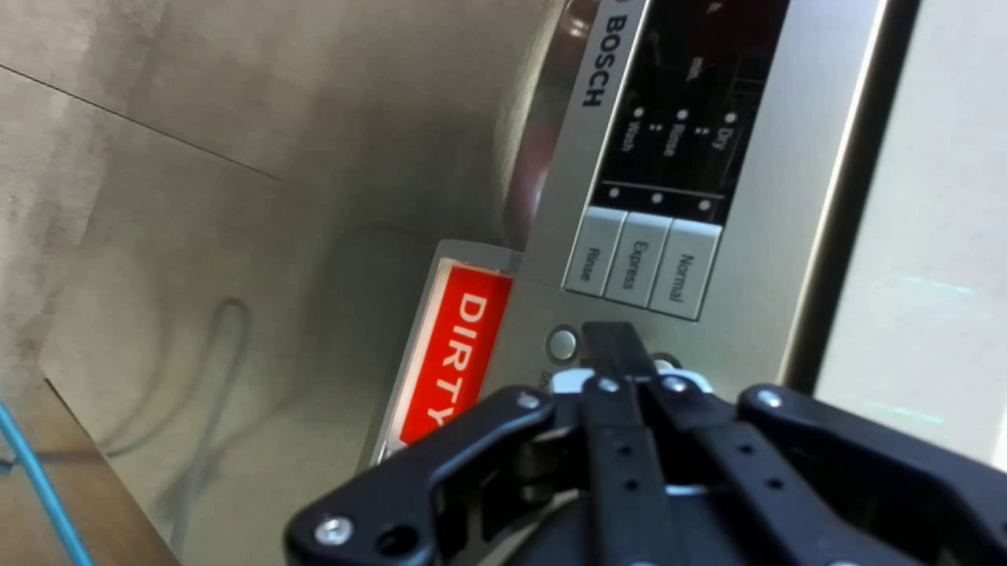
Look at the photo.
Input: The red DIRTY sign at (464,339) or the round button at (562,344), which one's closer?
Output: The round button
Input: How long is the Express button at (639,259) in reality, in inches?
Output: 1 inch
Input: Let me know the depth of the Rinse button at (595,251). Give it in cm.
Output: 19 centimeters
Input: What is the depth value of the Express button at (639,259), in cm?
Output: 18 centimeters
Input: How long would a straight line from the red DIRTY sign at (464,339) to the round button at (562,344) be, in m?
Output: 0.05 meters
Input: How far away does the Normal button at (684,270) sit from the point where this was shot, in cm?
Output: 18 centimeters
